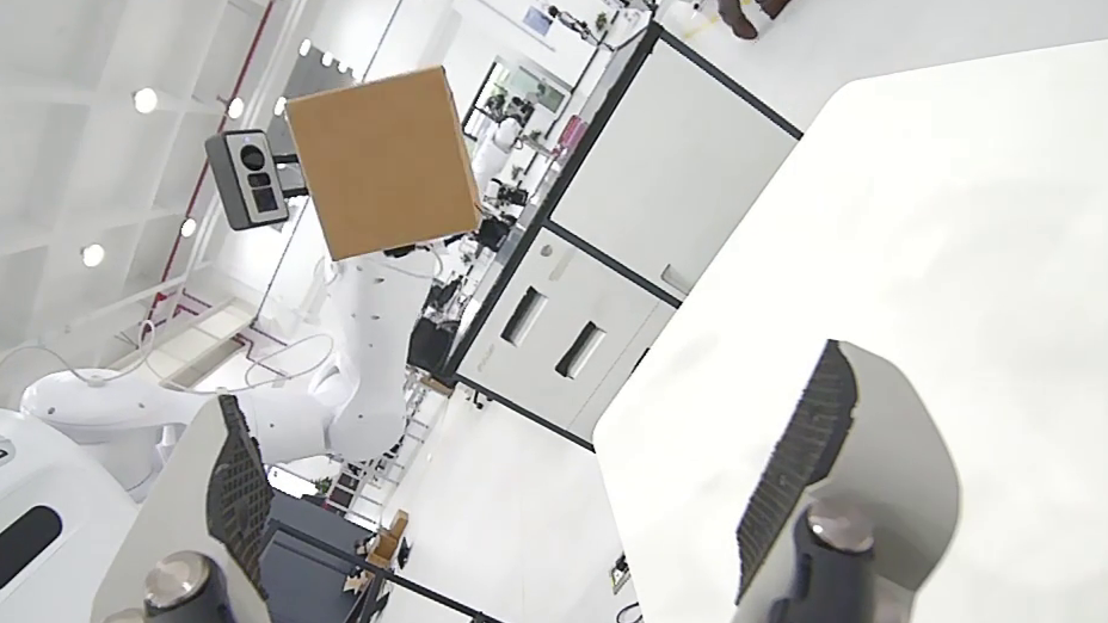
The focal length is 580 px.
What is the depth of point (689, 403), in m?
0.677
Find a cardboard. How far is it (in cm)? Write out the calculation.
Position in the image: (380, 152)
Edges: (365, 84), (403, 245)
Apparent size = √((403 − 365)² + (245 − 84)²) = 165 px
Actual size ≈ 8.3 cm
Distance from the camera = focal length × actual size ÷ apparent size = 580 × 8.3 ÷ 165 = 29.2 cm
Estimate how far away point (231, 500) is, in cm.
9.7
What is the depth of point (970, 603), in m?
0.296
